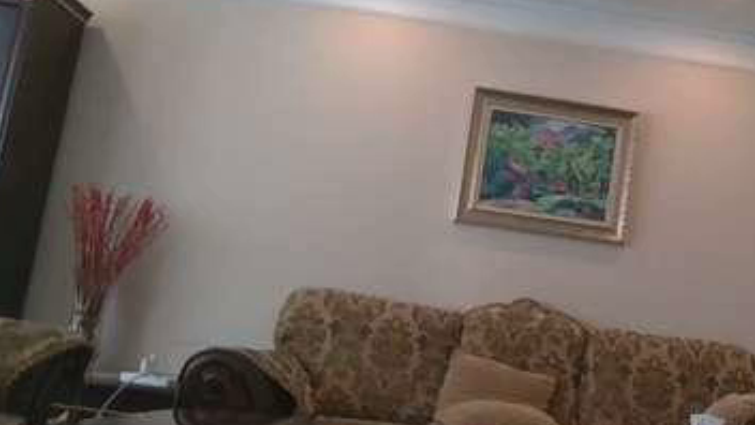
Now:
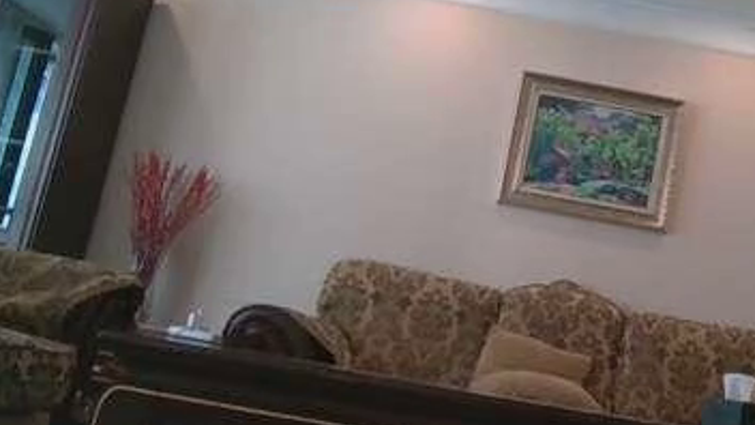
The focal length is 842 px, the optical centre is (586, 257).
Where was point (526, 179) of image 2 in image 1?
[481, 196]
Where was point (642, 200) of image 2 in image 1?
[599, 214]
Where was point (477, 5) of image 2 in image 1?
[424, 20]
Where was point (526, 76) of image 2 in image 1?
[478, 91]
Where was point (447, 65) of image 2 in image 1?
[396, 83]
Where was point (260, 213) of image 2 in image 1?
[210, 242]
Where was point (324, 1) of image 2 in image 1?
[266, 19]
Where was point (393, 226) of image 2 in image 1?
[348, 250]
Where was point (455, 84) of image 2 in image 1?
[406, 102]
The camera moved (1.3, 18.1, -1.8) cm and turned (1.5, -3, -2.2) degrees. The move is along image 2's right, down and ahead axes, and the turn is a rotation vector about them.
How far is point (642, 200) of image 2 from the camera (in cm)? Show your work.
Match in image 1: (599, 214)
Lens distortion: small
Without the rotation = (599, 214) rotated by (-1.5, 3, 2.2) degrees = (644, 237)
Disparity in y = 237 − 200 = 37 px
Pixels from centre = 237 − 257 = -20 px
Depth = (focal length × move down − pixels from centre × move ahead) / disparity = (842 × 18.1 − (-20) × (-1.8)) / 37 = (15240.2 − 36) / 37 = 15204.2 / 37 = 410.9 cm
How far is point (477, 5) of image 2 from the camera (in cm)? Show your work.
Match in image 1: (424, 20)
Lens distortion: small
Without the rotation = (424, 20) rotated by (-1.5, 3, 2.2) degrees = (479, 40)
Disparity in y = 40 − 5 = 35 px
Pixels from centre = 40 − 257 = -217 px
Depth = (focal length × move down − pixels from centre × move ahead) / disparity = (842 × 18.1 − (-217) × (-1.8)) / 35 = (15240.2 − 390.6) / 35 = 14849.6 / 35 = 424.3 cm
